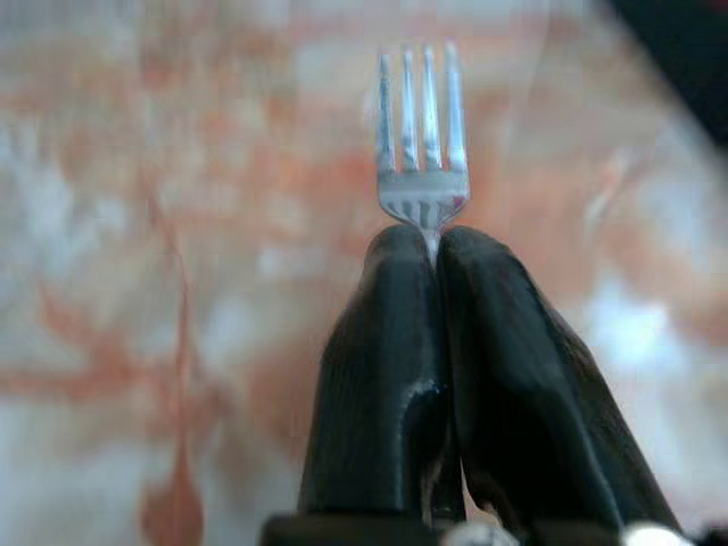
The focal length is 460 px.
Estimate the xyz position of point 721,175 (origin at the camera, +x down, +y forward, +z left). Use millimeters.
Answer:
(-41, 207, -163)

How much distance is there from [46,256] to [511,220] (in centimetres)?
17.8

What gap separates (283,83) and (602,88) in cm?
19.4

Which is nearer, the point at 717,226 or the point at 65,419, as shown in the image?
the point at 65,419

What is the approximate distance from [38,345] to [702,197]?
258 millimetres

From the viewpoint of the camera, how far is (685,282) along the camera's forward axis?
0.517 feet

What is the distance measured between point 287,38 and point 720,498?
13.73 inches

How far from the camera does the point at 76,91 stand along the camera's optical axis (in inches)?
10.79

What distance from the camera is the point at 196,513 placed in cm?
11.4

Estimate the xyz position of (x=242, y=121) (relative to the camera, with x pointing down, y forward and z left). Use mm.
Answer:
(-77, 245, 64)

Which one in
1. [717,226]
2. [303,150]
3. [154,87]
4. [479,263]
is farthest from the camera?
[154,87]

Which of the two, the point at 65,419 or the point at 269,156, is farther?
the point at 269,156

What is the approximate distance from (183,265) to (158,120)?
120mm

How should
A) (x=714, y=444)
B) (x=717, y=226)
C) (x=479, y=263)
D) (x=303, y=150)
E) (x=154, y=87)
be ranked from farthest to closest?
(x=154, y=87) > (x=303, y=150) > (x=717, y=226) > (x=714, y=444) > (x=479, y=263)

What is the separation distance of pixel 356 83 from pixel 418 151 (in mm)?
172

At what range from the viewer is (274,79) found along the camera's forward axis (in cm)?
28.5

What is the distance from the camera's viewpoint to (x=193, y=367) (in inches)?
5.41

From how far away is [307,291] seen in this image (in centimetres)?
15.7

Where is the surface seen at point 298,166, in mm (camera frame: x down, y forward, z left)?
(-46, 213, 30)

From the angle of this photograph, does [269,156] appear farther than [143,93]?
No

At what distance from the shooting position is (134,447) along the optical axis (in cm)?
12.6

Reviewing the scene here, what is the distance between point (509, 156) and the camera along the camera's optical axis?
0.22m

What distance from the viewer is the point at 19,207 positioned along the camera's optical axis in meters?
0.19
